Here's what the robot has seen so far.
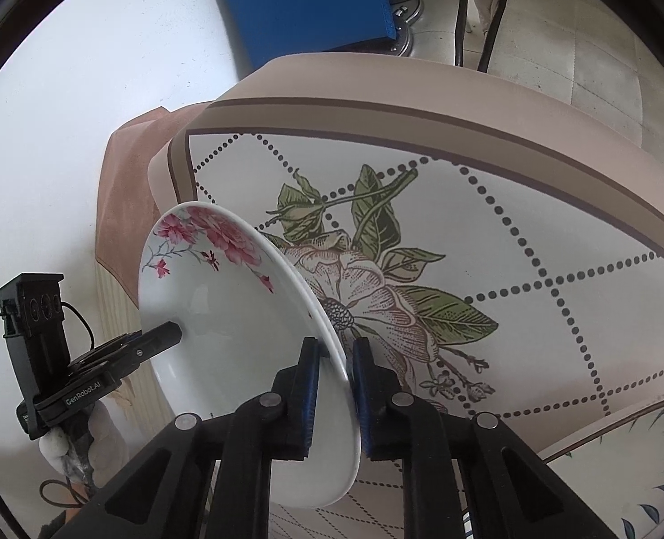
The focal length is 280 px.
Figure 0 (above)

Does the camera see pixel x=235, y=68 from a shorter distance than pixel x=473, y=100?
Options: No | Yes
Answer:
No
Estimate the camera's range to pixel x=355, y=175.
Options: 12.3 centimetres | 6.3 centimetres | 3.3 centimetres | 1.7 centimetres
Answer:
12.3 centimetres
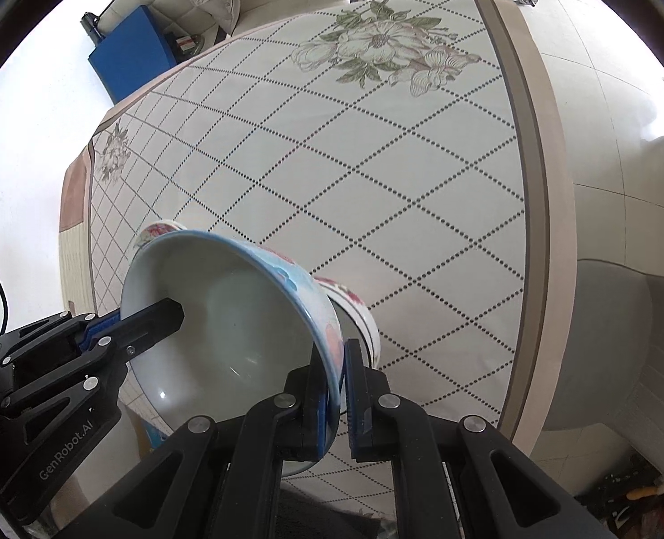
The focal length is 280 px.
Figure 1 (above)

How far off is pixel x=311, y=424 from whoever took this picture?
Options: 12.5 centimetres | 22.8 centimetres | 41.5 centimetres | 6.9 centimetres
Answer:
6.9 centimetres
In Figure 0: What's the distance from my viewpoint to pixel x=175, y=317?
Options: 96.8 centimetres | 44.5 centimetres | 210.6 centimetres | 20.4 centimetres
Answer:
20.4 centimetres
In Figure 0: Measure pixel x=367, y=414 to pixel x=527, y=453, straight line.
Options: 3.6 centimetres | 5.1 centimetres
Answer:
5.1 centimetres
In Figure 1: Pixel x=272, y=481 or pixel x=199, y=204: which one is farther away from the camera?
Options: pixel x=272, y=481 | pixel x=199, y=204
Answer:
pixel x=199, y=204
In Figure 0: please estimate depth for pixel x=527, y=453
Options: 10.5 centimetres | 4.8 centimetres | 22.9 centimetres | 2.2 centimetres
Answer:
4.8 centimetres
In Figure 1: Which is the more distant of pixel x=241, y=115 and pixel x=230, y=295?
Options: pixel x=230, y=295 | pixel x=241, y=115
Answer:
pixel x=241, y=115
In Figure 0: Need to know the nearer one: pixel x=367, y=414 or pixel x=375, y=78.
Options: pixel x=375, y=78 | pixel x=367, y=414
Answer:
pixel x=367, y=414
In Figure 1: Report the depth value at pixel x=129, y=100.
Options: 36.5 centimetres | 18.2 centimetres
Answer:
36.5 centimetres
